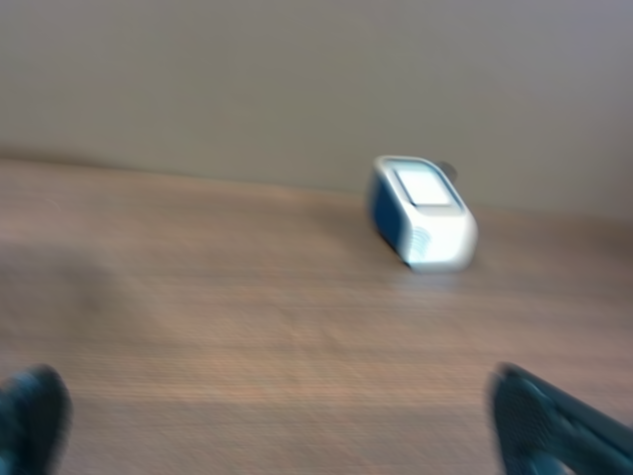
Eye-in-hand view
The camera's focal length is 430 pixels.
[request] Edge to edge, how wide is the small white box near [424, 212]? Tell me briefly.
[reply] 102 millimeters, roughly.
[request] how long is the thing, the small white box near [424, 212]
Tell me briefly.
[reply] I'd put the small white box near [424, 212] at 144 millimeters.
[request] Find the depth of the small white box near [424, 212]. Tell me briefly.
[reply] Depth: 476 millimeters.
